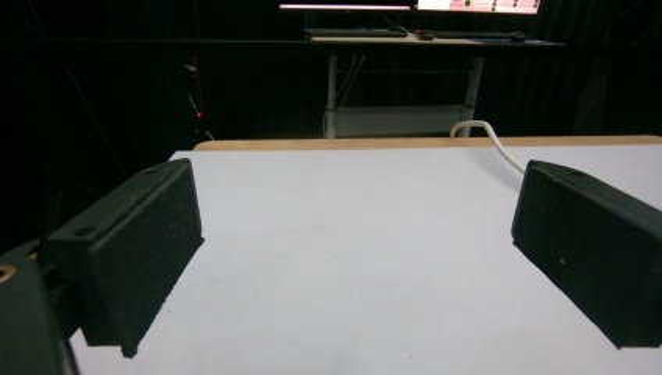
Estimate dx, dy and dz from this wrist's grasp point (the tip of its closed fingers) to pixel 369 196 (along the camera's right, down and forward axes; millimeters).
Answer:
(29, 7, 236)

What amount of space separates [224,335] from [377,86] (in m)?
2.000

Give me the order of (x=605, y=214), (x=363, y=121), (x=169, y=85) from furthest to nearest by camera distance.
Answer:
(x=363, y=121) → (x=169, y=85) → (x=605, y=214)

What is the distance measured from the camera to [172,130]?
54.98 inches

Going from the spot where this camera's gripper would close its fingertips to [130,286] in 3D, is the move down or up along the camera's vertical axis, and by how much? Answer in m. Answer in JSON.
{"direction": "down", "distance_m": 0.018}

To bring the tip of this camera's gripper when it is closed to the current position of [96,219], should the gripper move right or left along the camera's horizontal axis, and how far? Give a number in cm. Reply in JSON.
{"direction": "left", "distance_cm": 5.5}

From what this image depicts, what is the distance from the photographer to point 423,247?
0.887ft

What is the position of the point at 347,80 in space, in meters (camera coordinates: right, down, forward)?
(0.095, -0.633, 1.998)

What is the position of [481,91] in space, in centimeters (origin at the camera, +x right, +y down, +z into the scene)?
(94.2, -60.4, 211.5)

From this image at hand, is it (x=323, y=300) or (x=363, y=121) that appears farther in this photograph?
(x=363, y=121)

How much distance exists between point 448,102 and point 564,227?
217.3cm

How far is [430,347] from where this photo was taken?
188 millimetres

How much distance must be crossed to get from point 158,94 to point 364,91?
3.817ft

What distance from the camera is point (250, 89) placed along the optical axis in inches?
76.15

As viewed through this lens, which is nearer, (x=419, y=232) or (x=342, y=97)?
(x=419, y=232)

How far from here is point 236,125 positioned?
201.5 centimetres

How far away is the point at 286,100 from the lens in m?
1.963

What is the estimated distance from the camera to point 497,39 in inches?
55.49

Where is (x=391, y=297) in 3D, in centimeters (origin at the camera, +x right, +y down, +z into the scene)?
(3.9, 7.2, 22.2)

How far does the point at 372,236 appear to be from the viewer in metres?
0.282

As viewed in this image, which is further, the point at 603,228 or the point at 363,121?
the point at 363,121

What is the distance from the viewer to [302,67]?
190.0 cm

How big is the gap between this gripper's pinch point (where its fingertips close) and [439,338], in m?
0.129

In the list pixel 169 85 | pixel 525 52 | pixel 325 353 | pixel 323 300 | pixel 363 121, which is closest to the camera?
pixel 325 353

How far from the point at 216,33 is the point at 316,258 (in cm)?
191.6

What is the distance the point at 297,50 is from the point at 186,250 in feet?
3.458
